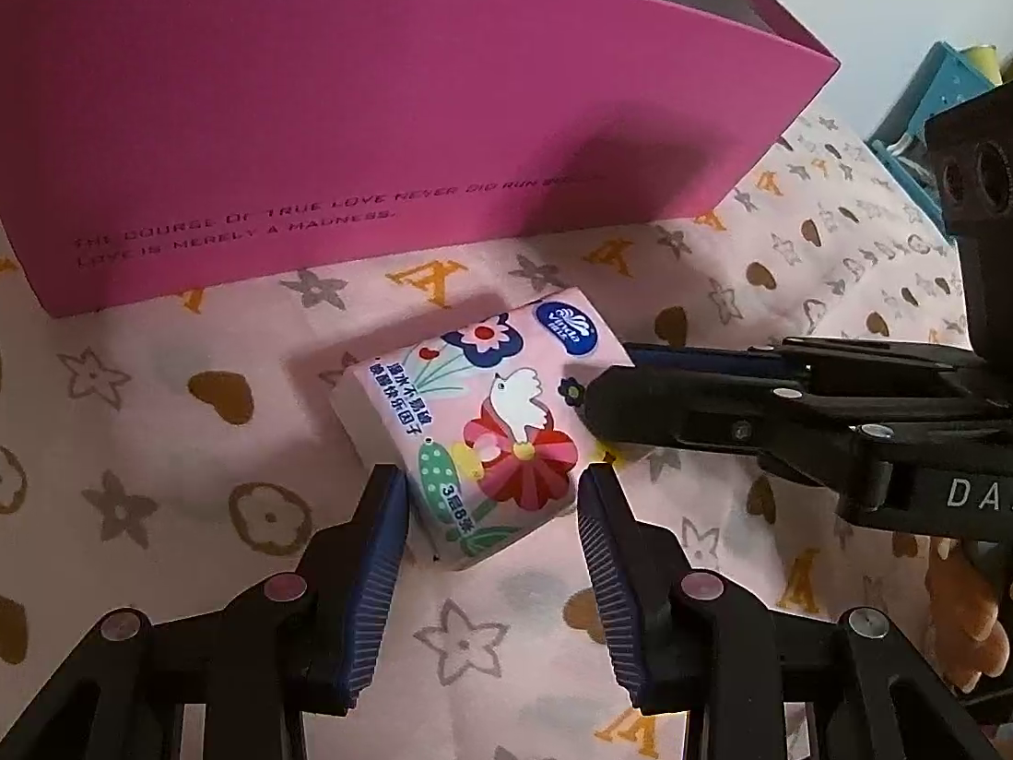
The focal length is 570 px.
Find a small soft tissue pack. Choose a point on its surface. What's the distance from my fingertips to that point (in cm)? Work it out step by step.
Where the fingertips would meet: at (495, 481), depth ~ 13.1 cm
Small soft tissue pack: at (475, 408), depth ~ 12.9 cm
Forward = object depth - fingertip depth = 12.9 - 13.1 = -0.2 cm
Right of the fingertips ~ -0.5 cm
Down from the fingertips ~ -1.8 cm
Straight-line distance = sqrt(forward**2 + right**2 + down**2) = sqrt((-0.2)**2 + (-0.5)**2 + (-1.8)**2) = 1.9 cm
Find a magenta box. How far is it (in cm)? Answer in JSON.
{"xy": [204, 120], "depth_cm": 10.6}
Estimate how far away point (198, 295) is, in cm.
15.4
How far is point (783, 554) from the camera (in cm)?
16.7
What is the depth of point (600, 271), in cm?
21.5
